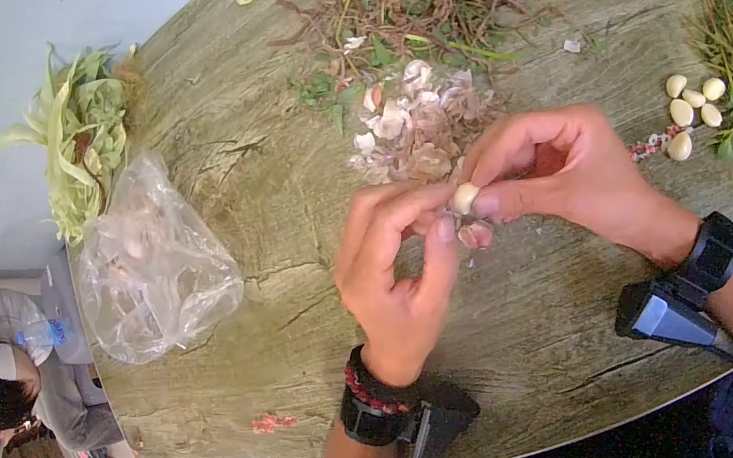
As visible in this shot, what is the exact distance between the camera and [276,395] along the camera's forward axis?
0.380 m

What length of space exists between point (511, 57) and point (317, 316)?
10.81 inches

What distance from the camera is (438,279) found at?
227mm

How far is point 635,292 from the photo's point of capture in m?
0.211

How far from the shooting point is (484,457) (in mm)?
298

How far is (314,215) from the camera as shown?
0.354m

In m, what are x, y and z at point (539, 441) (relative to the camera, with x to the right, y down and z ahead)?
(0.131, 0.181, 0.278)

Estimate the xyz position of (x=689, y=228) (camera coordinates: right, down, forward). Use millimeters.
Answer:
(190, 5, 185)

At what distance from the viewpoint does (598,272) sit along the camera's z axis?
0.848ft

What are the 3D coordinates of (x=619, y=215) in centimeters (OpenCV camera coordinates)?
(14.6, -0.5, 20.1)

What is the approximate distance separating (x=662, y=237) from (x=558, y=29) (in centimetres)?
18.3

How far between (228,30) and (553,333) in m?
0.453

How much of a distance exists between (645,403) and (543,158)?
215 millimetres

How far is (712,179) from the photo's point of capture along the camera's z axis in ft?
0.712

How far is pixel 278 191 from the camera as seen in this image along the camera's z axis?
0.372 m

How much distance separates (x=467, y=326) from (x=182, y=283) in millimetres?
304

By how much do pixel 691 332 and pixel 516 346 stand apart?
13.2cm

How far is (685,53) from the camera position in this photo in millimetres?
219
